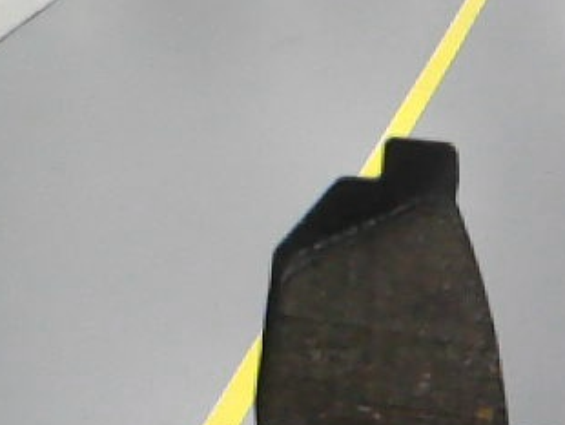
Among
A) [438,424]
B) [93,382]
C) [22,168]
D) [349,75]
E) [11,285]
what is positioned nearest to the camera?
[438,424]

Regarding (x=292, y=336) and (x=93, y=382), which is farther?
(x=93, y=382)

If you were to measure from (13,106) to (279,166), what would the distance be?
0.753 metres

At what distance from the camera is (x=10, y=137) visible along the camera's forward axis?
219.0 cm

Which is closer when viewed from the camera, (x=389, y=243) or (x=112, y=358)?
(x=389, y=243)

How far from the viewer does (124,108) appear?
224.6 cm

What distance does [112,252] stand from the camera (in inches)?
70.24

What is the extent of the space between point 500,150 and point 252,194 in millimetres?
544

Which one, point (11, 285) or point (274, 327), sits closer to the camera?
point (274, 327)

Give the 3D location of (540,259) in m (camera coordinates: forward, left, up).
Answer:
(1.629, -0.477, -0.087)

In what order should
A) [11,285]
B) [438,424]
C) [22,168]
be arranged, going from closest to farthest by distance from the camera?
[438,424]
[11,285]
[22,168]

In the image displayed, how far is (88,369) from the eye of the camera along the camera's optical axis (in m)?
1.532

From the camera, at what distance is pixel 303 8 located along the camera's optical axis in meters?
2.596

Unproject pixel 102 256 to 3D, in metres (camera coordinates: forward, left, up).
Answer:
(1.777, 0.341, -0.086)

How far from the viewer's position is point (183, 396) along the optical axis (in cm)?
145.7

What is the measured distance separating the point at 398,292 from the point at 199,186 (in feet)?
5.976

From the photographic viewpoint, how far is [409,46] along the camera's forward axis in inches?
92.10

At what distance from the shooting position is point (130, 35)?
8.460 ft

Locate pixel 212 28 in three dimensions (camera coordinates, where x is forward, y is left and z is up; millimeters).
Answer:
(2552, 188, 503)

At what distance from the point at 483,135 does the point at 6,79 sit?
1242 millimetres

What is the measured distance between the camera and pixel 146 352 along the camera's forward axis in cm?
154.6
